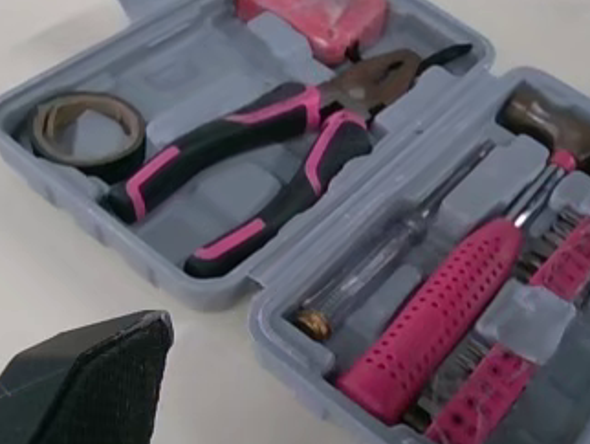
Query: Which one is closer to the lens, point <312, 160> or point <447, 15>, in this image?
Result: point <312, 160>
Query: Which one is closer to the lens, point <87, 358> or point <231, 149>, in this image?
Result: point <87, 358>
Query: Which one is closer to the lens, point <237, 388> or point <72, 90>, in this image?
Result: point <237, 388>
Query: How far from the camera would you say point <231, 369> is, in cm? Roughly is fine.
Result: 24 cm
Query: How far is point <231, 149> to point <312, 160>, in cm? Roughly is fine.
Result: 3 cm
